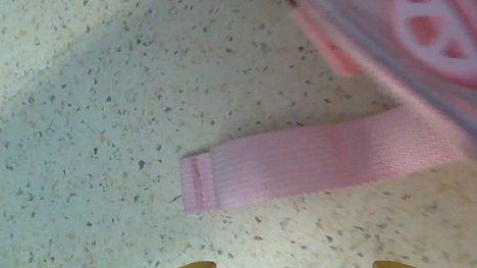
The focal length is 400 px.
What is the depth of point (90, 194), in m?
0.20
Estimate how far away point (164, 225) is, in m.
0.18
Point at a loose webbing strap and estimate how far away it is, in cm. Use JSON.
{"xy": [307, 159], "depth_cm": 16.6}
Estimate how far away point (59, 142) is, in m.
0.20
